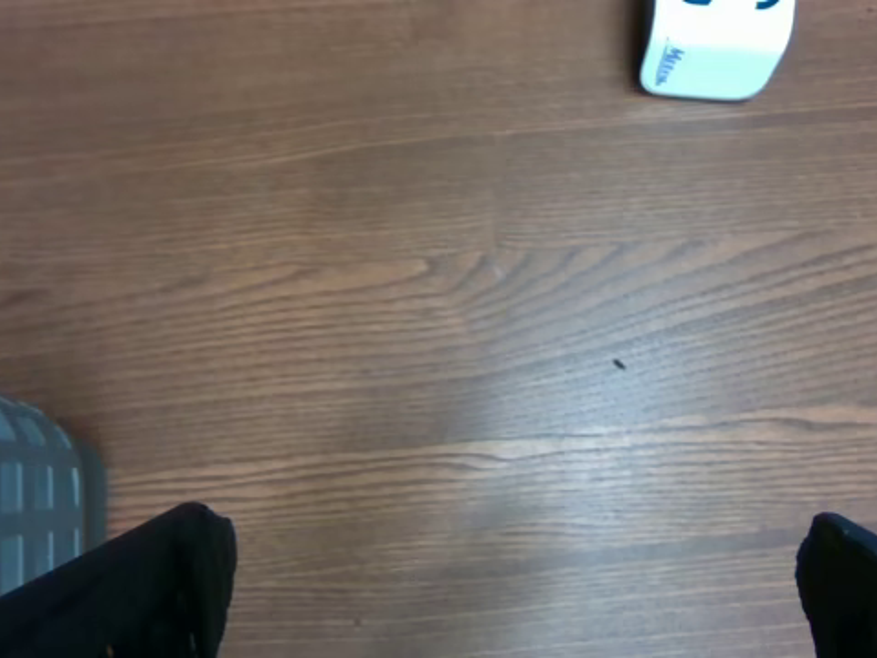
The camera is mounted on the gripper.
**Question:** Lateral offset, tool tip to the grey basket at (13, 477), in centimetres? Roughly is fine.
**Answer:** 22 centimetres left

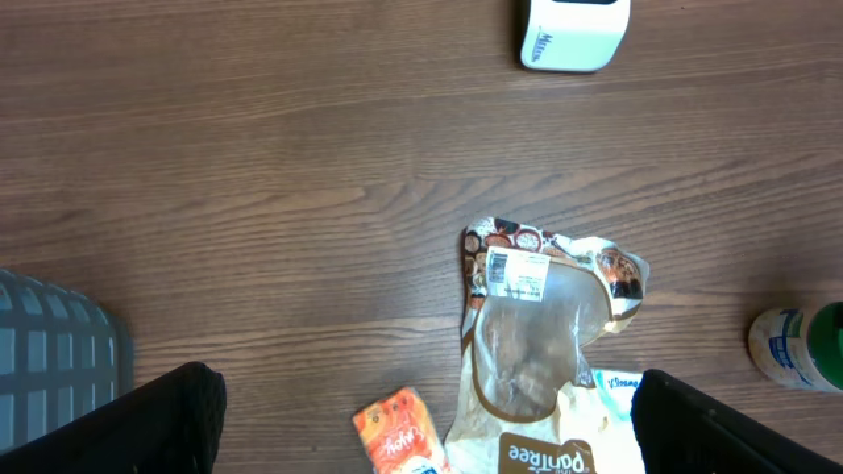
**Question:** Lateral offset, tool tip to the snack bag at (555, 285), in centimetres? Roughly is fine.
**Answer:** 10 centimetres right

